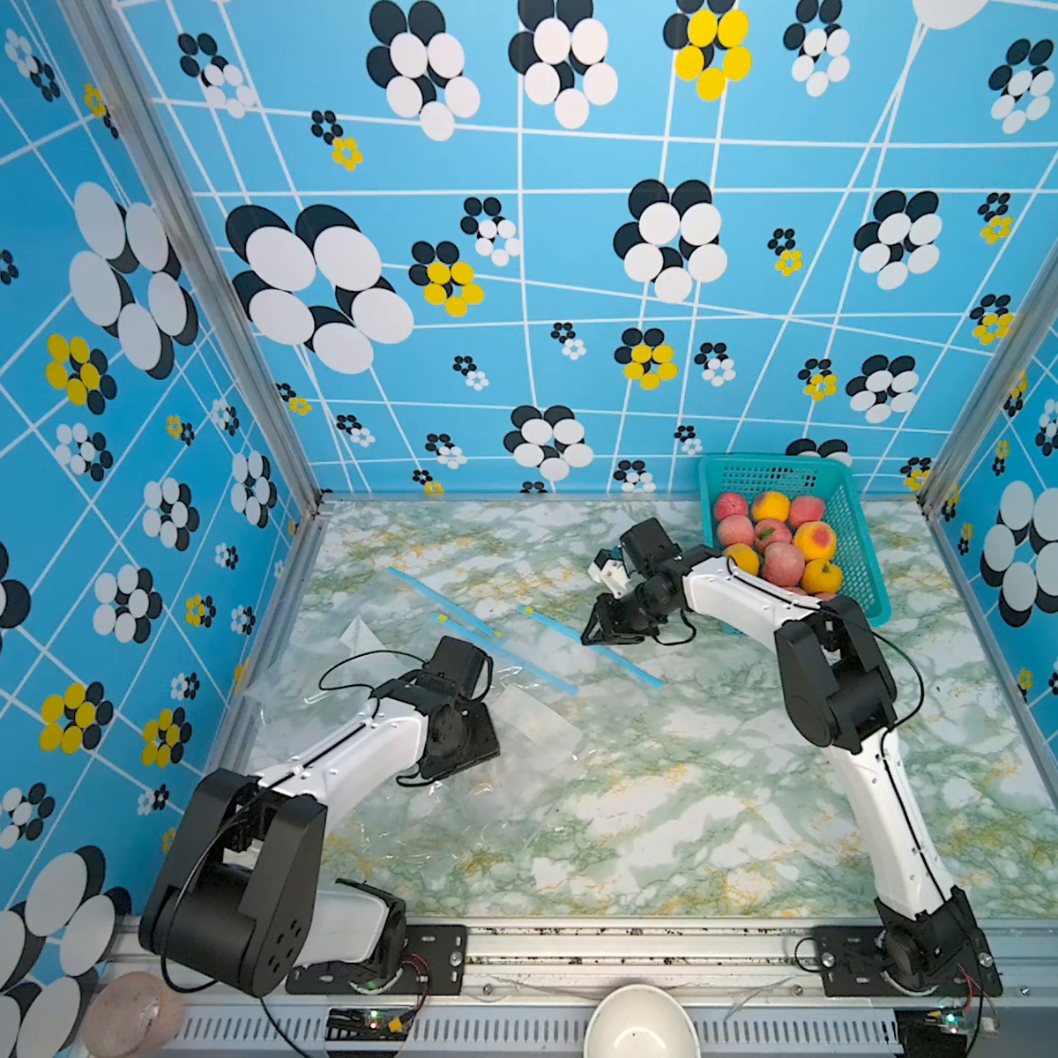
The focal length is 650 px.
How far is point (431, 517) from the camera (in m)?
1.197
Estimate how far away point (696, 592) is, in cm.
77.7
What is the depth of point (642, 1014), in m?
0.691
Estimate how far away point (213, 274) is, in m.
0.908
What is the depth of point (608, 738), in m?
0.927
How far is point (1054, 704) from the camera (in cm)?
94.3
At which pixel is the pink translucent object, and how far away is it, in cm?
(131, 1014), 71.3 cm
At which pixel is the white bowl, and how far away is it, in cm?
(636, 1020), 69.1 cm
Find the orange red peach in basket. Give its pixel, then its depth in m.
(815, 540), 1.078 m
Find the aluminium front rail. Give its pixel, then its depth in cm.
(534, 988), 73.7 cm
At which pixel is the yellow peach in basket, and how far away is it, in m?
(773, 505), 1.139 m
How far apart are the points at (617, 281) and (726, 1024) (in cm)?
95.8
